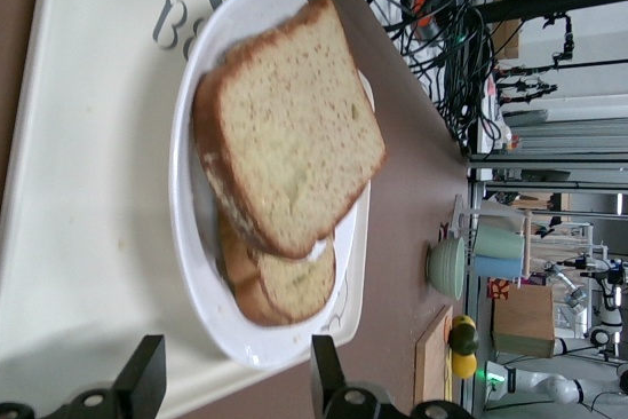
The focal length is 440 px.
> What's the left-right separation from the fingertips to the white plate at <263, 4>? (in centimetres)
right 0.9
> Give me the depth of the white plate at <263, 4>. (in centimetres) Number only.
24.3
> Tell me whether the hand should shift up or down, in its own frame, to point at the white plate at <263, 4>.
up
